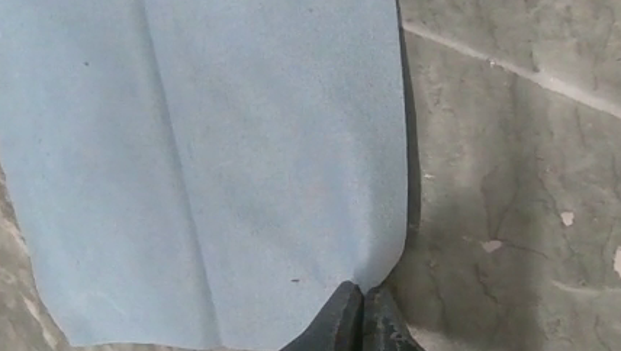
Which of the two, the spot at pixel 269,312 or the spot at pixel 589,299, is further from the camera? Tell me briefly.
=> The spot at pixel 269,312 is the more distant one.
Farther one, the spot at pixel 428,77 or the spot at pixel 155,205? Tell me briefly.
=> My answer is the spot at pixel 155,205.
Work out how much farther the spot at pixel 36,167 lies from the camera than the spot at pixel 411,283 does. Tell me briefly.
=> 2.0 in.
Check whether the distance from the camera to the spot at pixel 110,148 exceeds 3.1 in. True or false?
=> True
